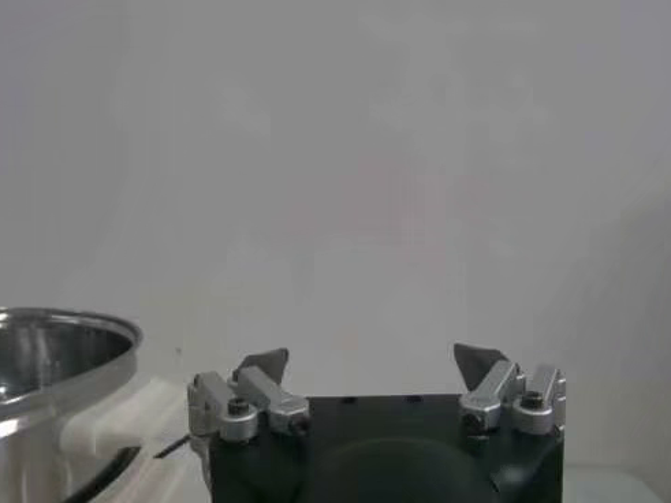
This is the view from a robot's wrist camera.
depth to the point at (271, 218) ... 56.8 cm
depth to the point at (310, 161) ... 55.3 cm
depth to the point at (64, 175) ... 60.6 cm
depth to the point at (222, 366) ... 60.1 cm
